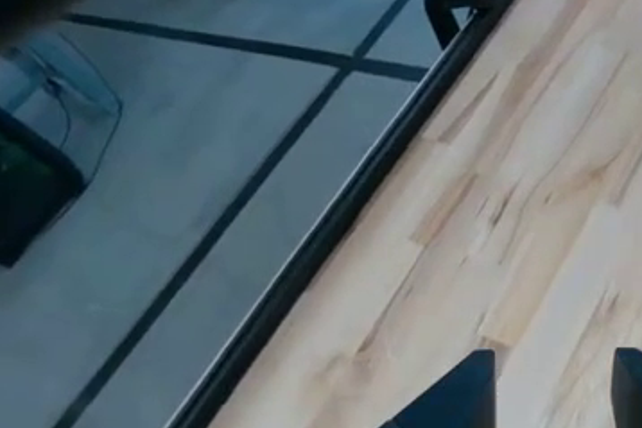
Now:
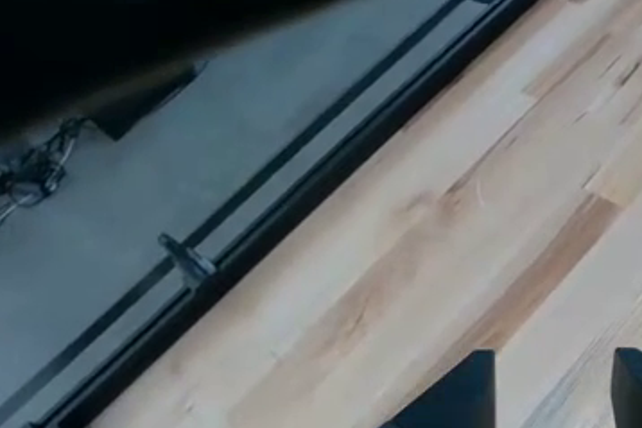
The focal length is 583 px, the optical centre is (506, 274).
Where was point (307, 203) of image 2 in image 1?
[230, 380]
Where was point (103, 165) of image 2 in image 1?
out of view
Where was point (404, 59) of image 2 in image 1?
[302, 139]
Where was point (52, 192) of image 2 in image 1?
out of view
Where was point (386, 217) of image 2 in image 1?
[306, 383]
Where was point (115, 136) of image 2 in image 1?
[7, 264]
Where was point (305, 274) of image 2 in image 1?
out of view
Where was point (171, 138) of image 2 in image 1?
[71, 255]
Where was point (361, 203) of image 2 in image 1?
[281, 371]
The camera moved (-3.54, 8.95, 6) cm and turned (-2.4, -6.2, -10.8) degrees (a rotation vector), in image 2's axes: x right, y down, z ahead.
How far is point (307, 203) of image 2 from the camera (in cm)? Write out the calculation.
Match in image 1: (230, 380)
Lens distortion: small
With the camera's turn undone = (230, 380) rotated by (2.4, 6.2, 10.8) degrees = (293, 306)
Shift in y = 306 − 203 = 103 px
Pixels from centre = 306 − 274 = 32 px
Depth = (focal length × move down − pixels from centre × move ahead) ÷ shift = (583 × 8.95 − 32 × 6) ÷ 103 = (5217.85 − 192) ÷ 103 = 5025.85 ÷ 103 = 48.8 cm
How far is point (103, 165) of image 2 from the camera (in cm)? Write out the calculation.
Match in image 1: out of view, so can't triangulate
Estimated depth ≈ 240.0 cm
